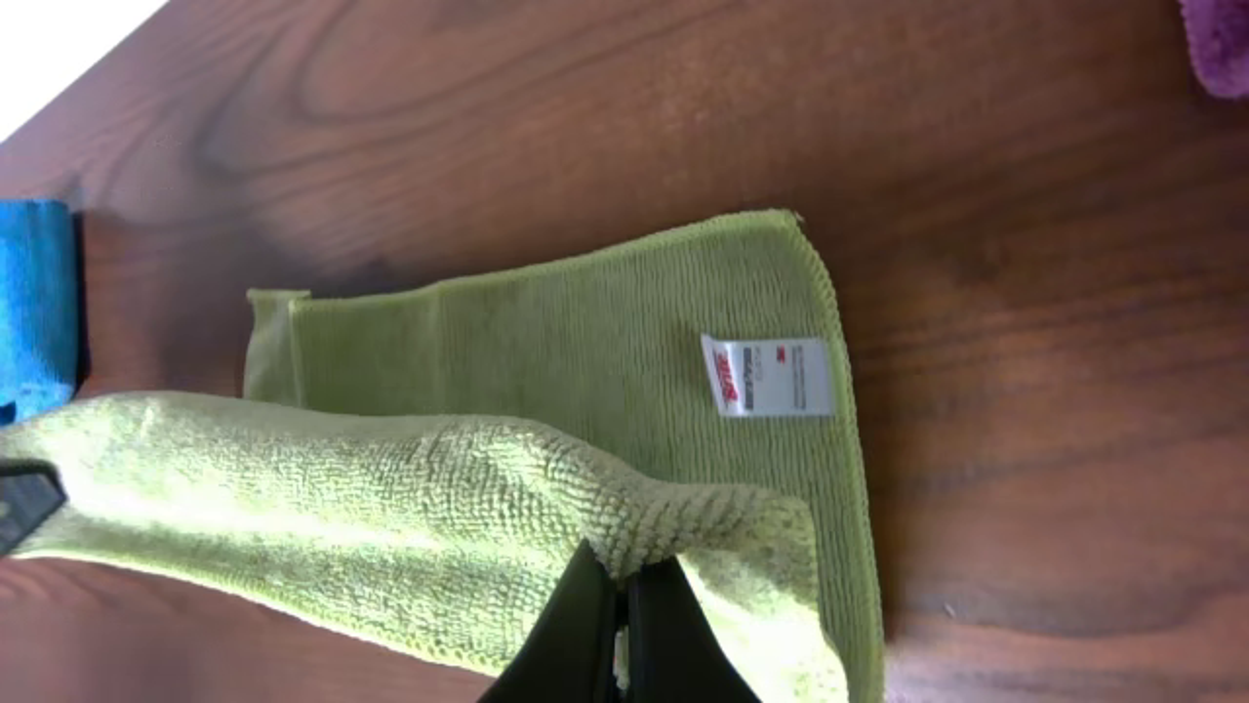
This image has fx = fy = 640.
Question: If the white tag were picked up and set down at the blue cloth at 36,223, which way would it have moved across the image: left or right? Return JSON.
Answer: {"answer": "left"}

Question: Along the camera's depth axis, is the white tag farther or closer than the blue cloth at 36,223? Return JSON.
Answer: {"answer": "closer"}

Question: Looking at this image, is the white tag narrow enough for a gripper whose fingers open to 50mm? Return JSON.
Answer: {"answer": true}

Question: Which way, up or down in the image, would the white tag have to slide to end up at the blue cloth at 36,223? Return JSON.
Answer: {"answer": "up"}

